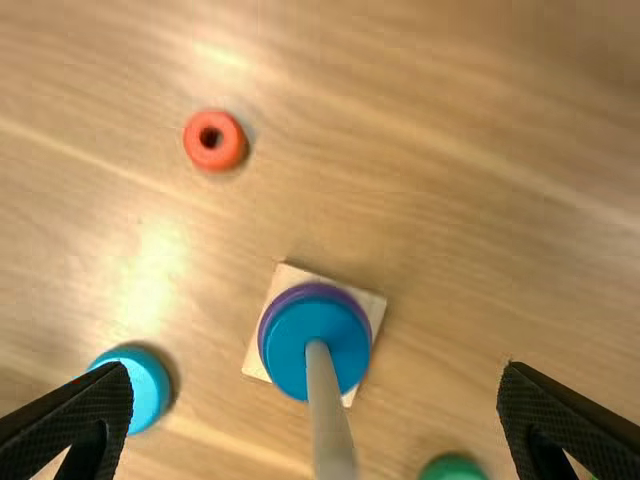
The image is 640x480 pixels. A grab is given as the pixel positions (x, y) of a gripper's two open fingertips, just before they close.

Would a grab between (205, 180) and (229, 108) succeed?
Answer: Yes

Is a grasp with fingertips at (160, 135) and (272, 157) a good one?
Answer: Yes

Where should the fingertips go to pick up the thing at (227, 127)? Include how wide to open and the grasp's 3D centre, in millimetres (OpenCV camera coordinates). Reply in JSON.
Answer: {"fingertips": [[184, 173], [249, 115]], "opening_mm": 65, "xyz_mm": [-72, -73, 289]}

